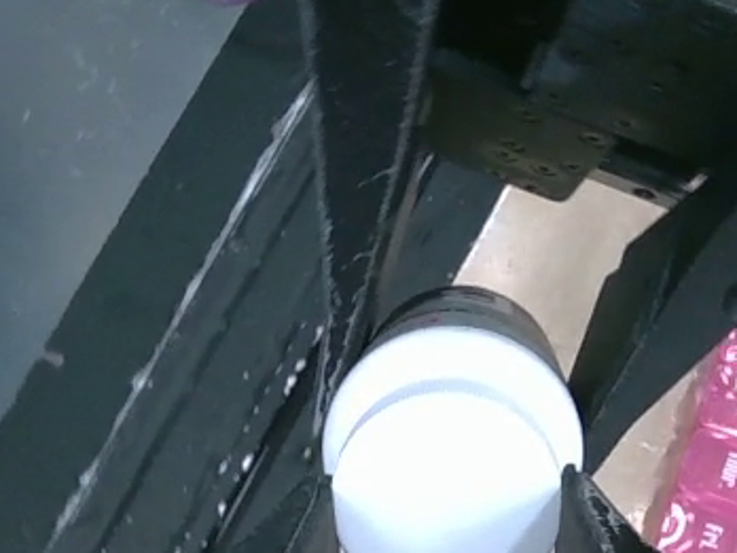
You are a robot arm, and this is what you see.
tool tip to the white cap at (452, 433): 2 cm
